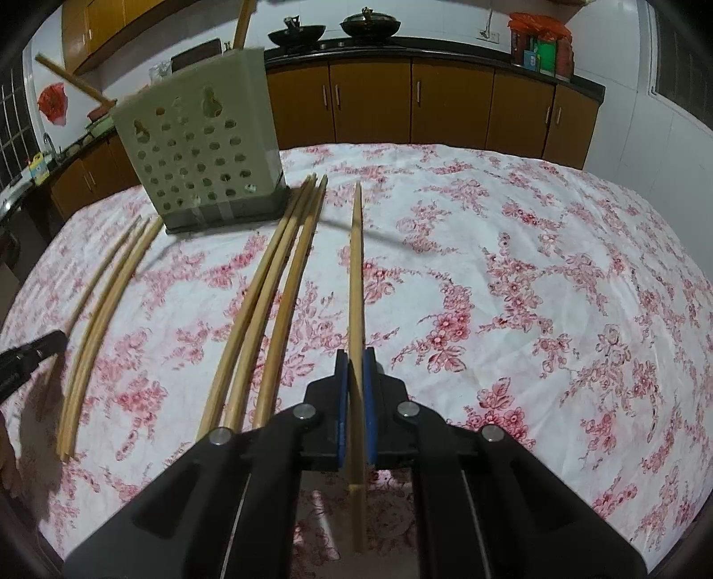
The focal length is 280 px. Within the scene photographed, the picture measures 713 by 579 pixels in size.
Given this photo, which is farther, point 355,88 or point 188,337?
point 355,88

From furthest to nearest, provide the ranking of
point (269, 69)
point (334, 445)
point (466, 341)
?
point (269, 69)
point (466, 341)
point (334, 445)

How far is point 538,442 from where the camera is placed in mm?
96

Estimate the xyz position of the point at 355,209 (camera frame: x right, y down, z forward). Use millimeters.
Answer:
(1, -67, 222)

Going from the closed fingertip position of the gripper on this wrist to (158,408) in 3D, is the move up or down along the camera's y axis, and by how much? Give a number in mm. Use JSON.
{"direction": "down", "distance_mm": 32}

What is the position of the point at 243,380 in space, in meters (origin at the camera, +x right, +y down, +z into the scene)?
(-0.058, 0.046, 0.128)

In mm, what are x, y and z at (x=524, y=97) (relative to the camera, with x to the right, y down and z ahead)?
(873, -992, 939)

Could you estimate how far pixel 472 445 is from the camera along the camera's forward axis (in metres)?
0.065

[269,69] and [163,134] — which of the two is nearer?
[163,134]

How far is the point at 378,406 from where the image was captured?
8.1 centimetres

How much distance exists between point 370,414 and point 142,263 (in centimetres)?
24.7

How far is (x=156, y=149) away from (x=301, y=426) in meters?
0.229

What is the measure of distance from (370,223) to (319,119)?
4.102ft

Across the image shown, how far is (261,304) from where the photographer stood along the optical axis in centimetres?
15.9

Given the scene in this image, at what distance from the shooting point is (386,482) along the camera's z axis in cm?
9.6

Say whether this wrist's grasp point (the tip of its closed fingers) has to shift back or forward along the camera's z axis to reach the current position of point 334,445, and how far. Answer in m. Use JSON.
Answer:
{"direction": "back", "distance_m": 0.063}

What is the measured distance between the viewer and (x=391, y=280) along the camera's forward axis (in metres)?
0.169

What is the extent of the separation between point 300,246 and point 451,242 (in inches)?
4.32

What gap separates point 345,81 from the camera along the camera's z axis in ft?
3.285

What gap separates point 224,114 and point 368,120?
1249 mm

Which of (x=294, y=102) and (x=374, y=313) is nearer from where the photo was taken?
(x=374, y=313)

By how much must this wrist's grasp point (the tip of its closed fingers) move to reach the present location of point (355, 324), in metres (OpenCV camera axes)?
(-0.001, -0.018, 0.016)

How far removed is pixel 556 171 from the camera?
0.292 m

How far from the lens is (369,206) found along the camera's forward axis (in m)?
0.225

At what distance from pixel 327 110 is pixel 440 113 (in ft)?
1.813

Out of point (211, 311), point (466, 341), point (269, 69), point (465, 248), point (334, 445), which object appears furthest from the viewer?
point (269, 69)

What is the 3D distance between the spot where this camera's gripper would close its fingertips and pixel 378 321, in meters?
0.031
